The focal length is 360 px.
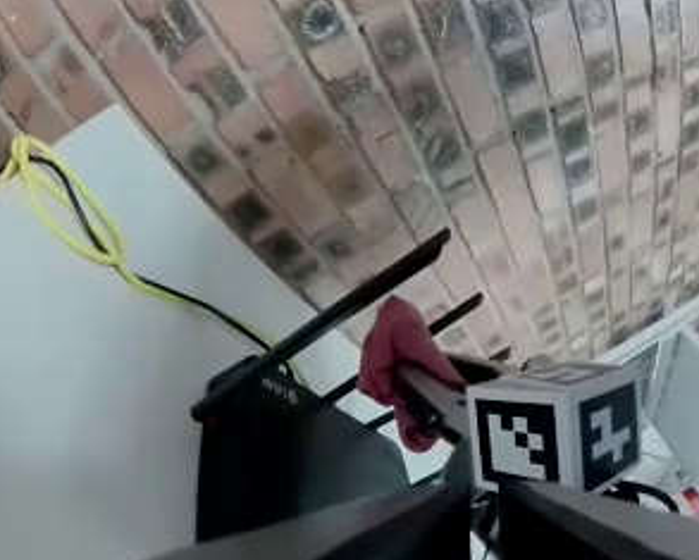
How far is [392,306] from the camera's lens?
32.2 cm

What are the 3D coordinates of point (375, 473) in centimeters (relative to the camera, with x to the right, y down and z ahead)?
(1.7, 19.8, 35.0)

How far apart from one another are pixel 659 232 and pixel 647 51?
0.391 metres

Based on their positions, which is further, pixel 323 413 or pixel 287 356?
pixel 323 413

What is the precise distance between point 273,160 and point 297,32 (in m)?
0.142

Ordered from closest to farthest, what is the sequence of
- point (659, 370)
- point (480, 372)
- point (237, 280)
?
point (480, 372) → point (237, 280) → point (659, 370)

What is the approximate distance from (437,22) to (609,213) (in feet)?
1.412

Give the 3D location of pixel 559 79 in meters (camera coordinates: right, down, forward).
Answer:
(0.248, -0.267, 0.375)

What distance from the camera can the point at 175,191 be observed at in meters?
0.402

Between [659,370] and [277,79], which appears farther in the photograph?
[659,370]

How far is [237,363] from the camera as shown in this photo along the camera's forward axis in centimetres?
32.5

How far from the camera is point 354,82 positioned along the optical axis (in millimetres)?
380

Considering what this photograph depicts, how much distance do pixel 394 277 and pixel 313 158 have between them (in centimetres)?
27.2

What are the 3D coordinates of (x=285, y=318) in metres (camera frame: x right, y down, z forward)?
(-0.082, 0.048, 0.477)

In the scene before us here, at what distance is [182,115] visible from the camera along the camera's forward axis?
1.273 ft

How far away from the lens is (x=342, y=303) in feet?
0.718

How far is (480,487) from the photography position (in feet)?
0.610

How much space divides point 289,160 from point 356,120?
89 mm

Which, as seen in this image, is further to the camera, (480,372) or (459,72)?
(459,72)

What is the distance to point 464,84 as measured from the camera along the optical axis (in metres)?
0.383

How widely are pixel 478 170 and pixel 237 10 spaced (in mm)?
335

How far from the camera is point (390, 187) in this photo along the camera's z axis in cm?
46.2

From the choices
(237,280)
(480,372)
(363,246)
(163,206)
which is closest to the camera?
(480,372)
